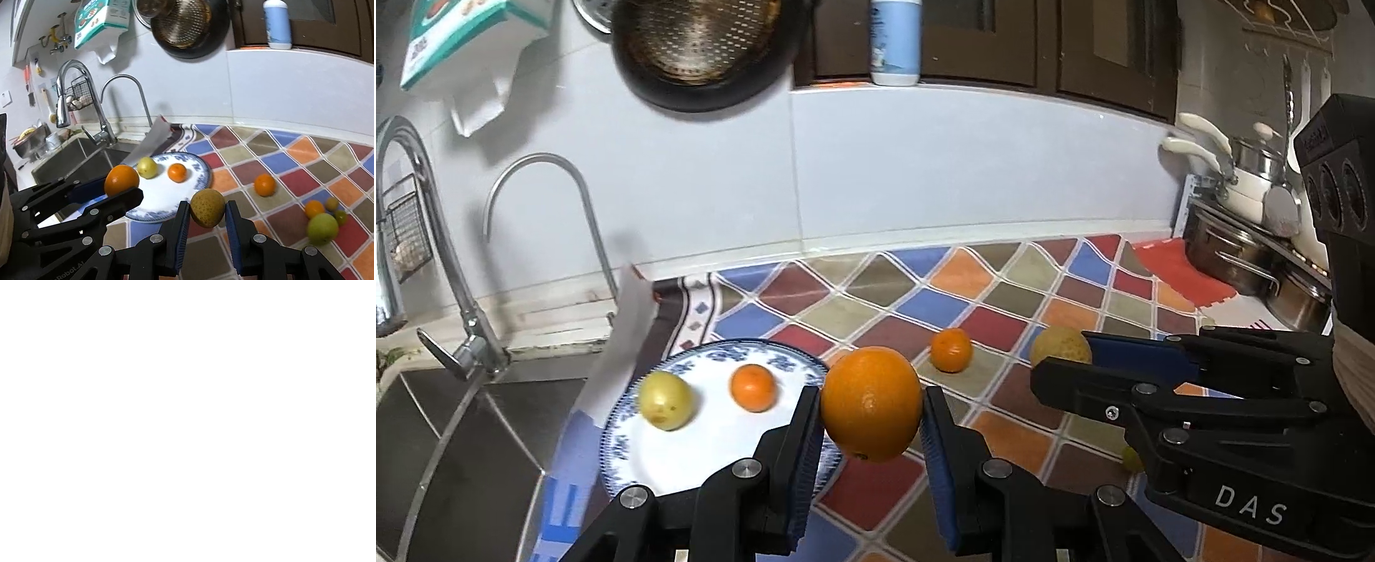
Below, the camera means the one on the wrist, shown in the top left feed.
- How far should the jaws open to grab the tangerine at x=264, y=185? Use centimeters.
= 4.2
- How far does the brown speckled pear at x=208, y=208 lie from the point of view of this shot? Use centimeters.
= 11.0
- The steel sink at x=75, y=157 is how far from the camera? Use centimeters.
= 62.9
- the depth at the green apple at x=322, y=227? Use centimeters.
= 18.4
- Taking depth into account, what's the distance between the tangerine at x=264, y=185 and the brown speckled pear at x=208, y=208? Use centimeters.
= 20.4
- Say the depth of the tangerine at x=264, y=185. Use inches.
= 11.3
